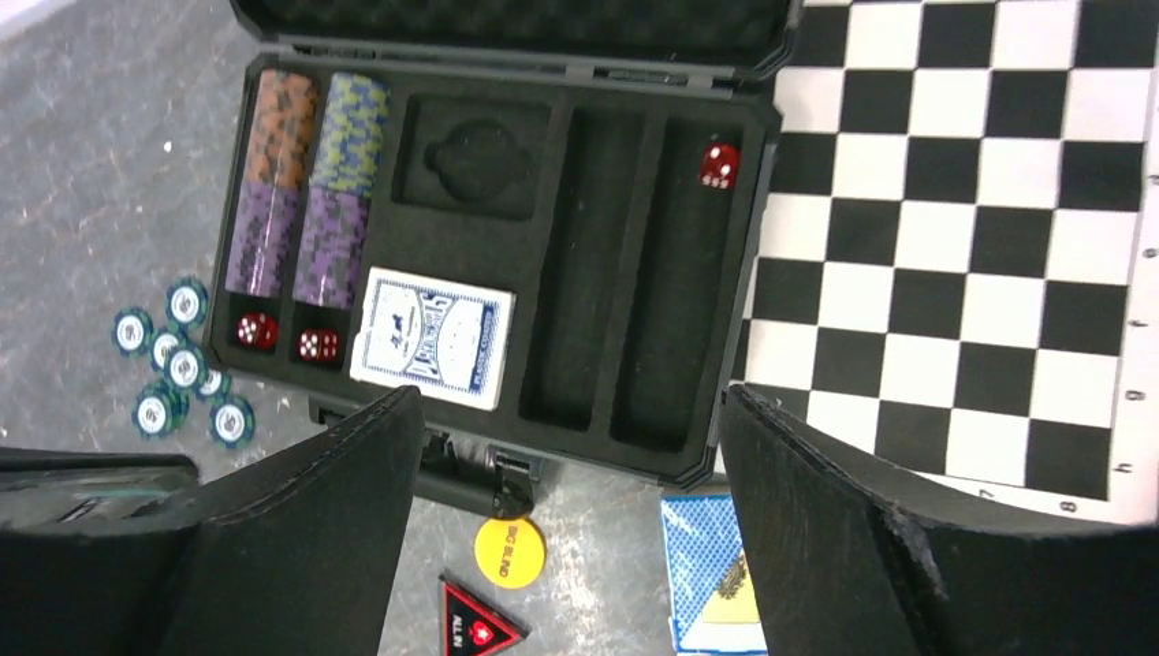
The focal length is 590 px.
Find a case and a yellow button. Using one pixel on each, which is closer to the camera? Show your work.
Case: at (614, 82), depth ≈ 31.9 cm
Yellow button: at (509, 540), depth ≈ 38.2 cm
Depths: 31.9 < 38.2
Closer: case
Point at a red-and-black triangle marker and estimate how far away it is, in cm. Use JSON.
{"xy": [476, 625], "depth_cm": 38.3}
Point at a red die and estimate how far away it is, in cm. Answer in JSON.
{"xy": [722, 157], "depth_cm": 31.0}
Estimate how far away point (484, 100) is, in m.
0.34
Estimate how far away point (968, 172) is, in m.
0.32
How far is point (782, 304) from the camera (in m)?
0.34
